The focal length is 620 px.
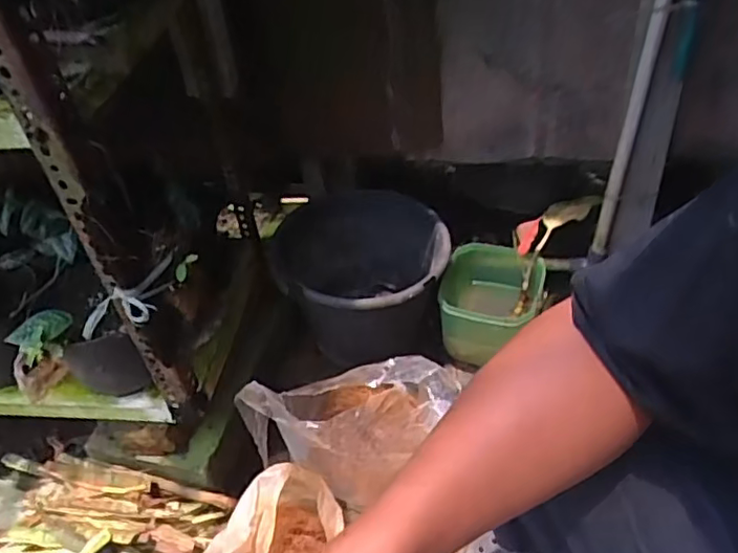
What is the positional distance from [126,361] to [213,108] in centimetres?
43.6

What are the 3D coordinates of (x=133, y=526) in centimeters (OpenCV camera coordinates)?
(-32.6, 34.7, 85.5)

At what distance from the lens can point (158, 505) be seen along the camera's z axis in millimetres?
872

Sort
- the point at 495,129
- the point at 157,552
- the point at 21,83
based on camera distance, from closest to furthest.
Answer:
1. the point at 21,83
2. the point at 157,552
3. the point at 495,129

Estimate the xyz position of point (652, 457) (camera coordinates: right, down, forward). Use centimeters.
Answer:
(18.0, 11.5, 39.1)

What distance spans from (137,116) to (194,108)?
0.093m

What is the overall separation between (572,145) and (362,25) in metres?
0.420

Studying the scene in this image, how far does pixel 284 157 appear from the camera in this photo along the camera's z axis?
1.193m

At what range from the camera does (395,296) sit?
0.908m

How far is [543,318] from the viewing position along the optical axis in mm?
410

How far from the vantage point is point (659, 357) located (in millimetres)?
334

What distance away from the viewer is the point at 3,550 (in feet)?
2.900

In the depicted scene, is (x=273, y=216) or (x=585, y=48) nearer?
(x=585, y=48)

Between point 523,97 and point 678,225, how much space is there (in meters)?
0.716

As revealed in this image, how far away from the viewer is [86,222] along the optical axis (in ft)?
1.930

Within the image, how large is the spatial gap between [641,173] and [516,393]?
71.1 centimetres

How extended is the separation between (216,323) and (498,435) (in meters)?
0.681

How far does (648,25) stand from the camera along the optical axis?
79.0 cm

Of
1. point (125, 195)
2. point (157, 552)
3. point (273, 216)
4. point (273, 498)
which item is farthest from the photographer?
point (273, 216)

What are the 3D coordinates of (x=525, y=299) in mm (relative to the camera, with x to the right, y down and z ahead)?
(266, 38, 1048)

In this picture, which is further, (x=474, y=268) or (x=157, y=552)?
(x=474, y=268)

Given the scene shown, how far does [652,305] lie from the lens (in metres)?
0.332

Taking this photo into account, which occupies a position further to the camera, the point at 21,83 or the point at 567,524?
the point at 21,83
